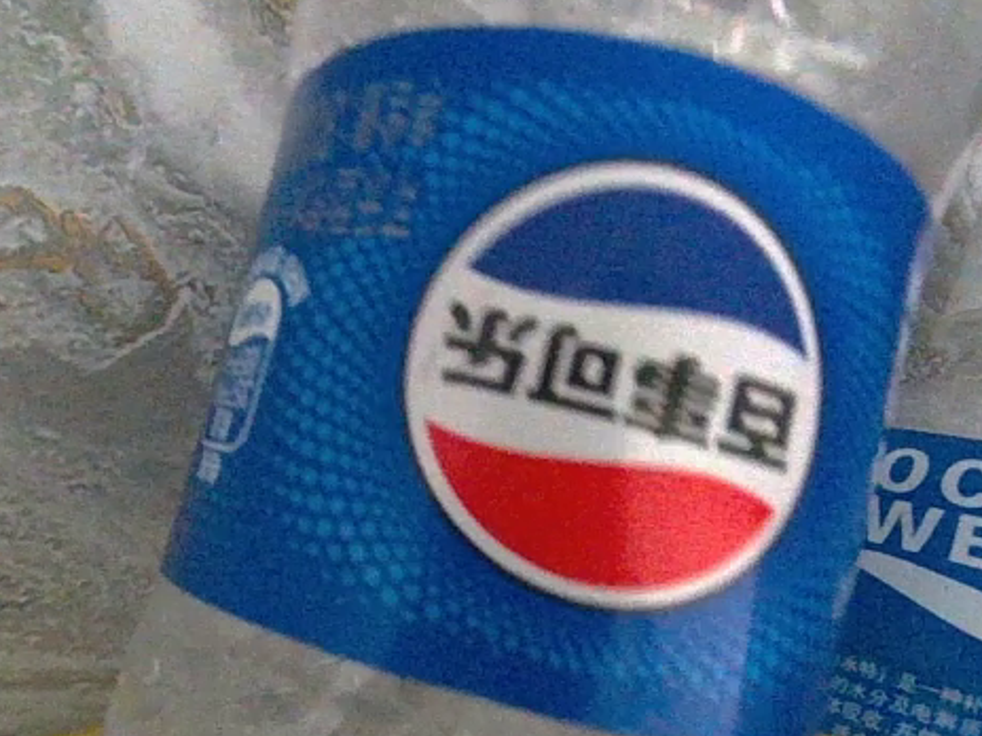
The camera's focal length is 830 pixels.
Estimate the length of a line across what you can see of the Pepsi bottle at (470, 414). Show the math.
Physical size ≈ 5.1 cm
Edge pixels: (228, 355), (861, 509)
Size in pixels = √((861 − 228)² + (509 − 355)²) = 651 px
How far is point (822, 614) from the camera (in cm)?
6.3
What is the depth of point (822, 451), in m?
0.060
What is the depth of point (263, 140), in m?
0.092
